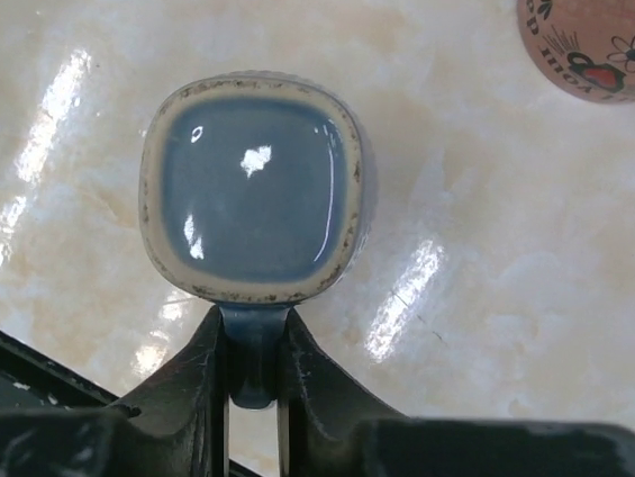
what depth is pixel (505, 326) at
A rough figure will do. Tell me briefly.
The estimated depth of pixel (505, 326) from the camera is 0.19 m.
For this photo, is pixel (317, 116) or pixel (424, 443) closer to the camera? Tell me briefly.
Of pixel (317, 116) and pixel (424, 443), the lower depth value goes to pixel (424, 443).
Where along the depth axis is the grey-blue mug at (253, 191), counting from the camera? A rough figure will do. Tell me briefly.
Relative to the camera, the grey-blue mug at (253, 191) sits at a depth of 0.10 m.
